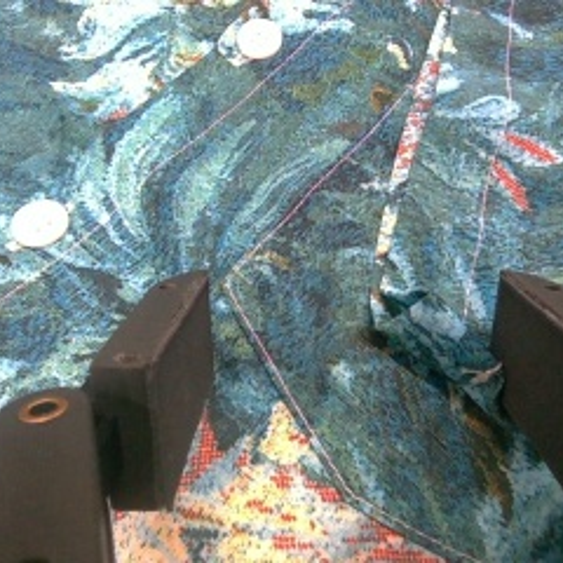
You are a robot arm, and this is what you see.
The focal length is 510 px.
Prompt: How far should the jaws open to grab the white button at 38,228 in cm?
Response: About 1.8 centimetres.

